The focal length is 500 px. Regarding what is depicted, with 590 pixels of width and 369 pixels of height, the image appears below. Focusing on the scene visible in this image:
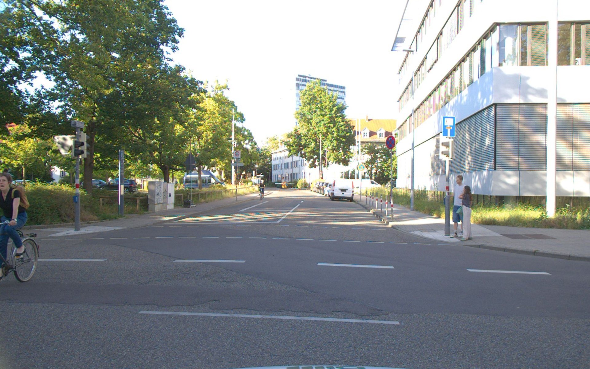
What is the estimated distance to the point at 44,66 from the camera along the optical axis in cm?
2282

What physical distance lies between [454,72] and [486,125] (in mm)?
9002

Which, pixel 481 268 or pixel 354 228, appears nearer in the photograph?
pixel 481 268

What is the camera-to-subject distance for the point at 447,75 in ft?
119

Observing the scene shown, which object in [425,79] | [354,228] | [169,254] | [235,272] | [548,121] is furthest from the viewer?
[425,79]

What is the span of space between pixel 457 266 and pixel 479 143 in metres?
19.0

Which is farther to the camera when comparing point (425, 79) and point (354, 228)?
point (425, 79)

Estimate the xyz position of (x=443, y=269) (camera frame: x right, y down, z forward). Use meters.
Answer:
(2.70, 1.57, 9.32)

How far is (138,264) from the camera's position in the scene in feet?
31.5

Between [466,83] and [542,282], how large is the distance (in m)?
24.0

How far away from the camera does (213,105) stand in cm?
4119

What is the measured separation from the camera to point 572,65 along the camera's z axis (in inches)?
934

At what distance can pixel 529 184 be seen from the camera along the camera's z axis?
2390 cm

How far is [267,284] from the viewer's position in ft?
25.2

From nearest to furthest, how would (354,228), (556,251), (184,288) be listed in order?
(184,288) < (556,251) < (354,228)

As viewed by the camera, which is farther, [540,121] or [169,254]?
[540,121]

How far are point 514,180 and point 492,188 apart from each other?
3.60 ft

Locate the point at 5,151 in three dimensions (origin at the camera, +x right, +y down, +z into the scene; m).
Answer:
(-22.61, -2.22, 38.15)

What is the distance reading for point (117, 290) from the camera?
7224 mm

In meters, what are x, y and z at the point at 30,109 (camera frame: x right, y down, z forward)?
(-14.04, -3.59, 25.86)

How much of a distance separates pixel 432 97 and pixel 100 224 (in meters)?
31.3

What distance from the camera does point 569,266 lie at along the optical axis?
10017mm

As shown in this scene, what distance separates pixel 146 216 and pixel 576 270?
18.5 meters
